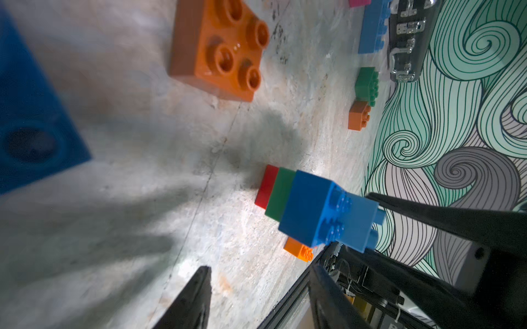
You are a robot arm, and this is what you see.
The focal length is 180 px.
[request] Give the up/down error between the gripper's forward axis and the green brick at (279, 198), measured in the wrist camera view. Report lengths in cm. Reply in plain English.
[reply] 1.6 centimetres up in the wrist view.
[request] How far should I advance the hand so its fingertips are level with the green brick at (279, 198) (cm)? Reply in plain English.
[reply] Estimated 3.8 centimetres.
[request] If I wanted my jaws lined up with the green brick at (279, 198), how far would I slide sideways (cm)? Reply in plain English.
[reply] Approximately 1.2 centimetres to the right.
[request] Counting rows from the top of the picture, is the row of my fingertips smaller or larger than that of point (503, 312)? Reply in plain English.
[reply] The row number is smaller for the fingertips.
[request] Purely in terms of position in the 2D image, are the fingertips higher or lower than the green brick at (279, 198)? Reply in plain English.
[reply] In the 2D image, the fingertips appear lower than the green brick at (279, 198).
